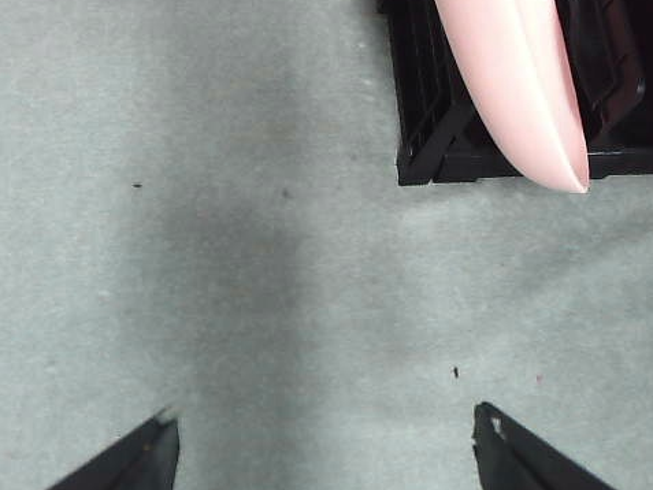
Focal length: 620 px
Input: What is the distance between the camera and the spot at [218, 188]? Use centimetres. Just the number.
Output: 32
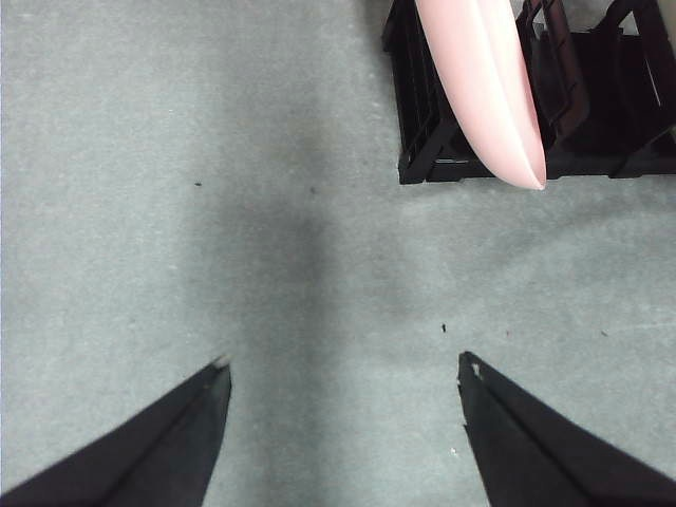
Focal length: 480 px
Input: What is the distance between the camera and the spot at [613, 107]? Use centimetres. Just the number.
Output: 35
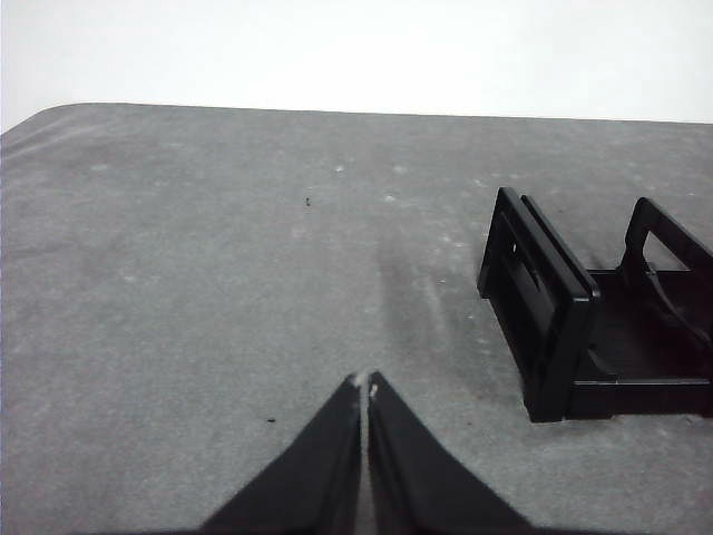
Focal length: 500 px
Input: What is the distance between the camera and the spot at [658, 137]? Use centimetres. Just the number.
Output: 67
